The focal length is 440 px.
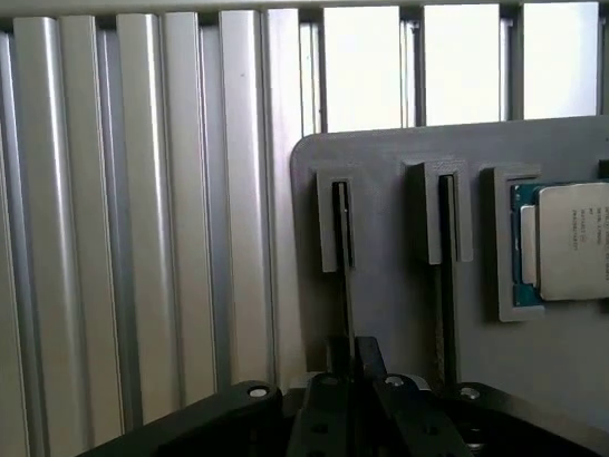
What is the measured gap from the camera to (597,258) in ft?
0.508

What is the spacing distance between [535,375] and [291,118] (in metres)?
0.142

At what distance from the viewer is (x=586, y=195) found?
0.154 m

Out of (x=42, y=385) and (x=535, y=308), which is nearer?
(x=535, y=308)

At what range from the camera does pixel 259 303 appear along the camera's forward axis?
17.8 centimetres

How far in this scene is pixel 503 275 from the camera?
159mm

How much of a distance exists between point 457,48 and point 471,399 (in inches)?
5.32

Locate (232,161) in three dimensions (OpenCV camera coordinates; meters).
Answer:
(-0.029, -0.027, 0.177)

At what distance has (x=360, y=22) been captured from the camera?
17.3 centimetres

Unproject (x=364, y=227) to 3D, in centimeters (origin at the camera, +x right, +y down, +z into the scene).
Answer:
(2.3, 0.0, 17.0)

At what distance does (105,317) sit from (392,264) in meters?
0.118

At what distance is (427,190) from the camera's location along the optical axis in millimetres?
147

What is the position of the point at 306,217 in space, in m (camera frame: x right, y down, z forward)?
(0.001, -0.004, 0.173)

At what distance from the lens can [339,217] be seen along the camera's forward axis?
0.149m

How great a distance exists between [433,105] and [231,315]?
0.118m

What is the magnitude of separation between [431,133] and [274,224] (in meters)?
0.071

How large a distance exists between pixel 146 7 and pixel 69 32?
0.032 metres

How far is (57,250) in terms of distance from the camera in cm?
18.0

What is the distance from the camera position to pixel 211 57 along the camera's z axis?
177 mm
